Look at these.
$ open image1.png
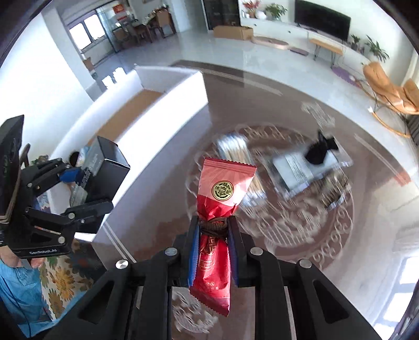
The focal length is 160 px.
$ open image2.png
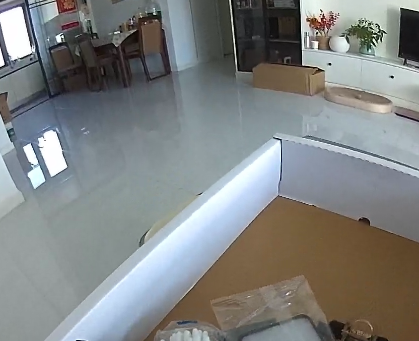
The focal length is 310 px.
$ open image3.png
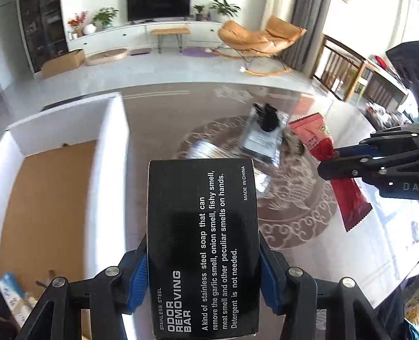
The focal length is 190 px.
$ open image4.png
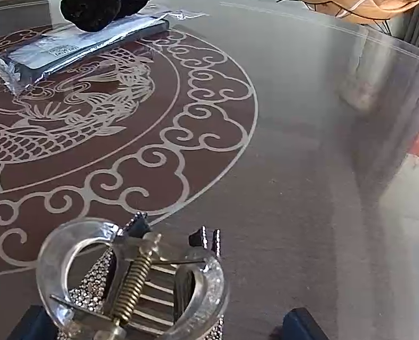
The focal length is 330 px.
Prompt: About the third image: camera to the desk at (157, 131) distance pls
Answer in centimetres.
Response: 42.9

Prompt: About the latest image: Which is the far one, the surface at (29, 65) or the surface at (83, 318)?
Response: surface at (29, 65)

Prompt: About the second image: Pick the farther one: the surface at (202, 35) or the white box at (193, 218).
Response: surface at (202, 35)

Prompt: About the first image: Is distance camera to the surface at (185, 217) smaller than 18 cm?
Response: no

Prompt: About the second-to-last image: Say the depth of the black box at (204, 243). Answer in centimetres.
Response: 9.2

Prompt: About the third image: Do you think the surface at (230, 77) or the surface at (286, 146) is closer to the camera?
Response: surface at (286, 146)

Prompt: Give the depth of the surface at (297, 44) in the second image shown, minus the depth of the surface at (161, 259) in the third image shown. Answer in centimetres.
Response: 309.4

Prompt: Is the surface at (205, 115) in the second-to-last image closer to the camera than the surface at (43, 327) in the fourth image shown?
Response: no

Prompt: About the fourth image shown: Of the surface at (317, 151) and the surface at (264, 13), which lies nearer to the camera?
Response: surface at (317, 151)

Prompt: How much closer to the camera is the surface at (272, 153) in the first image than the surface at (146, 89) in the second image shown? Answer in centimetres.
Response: 335.2

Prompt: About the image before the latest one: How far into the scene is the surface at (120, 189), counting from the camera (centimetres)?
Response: 31.3

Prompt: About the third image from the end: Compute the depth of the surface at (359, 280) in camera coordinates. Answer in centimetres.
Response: 32.3

